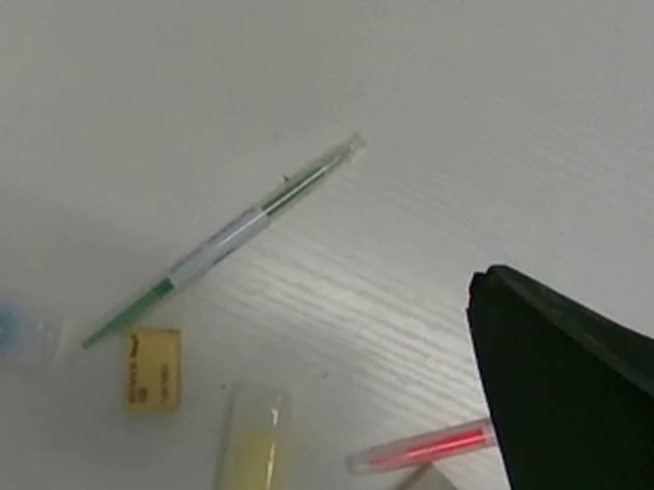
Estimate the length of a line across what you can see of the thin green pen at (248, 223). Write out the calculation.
Physical span: about 14.5 cm
Edge pixels: (86, 348), (360, 138)
Apparent span = sqrt((360 - 86)^2 + (348 - 138)^2) = 345 px
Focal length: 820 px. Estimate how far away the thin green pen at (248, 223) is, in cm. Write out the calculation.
Depth = focal length * physical span / apparent span = 820 * 14.5 / 345 = 34.5 cm
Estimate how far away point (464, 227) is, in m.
0.342
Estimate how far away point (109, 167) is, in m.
0.355
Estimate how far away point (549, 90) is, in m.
0.352
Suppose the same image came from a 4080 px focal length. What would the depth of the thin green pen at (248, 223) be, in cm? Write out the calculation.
Depth = focal length * physical span / apparent span = 4080 * 14.5 / 345 = 171.5 cm
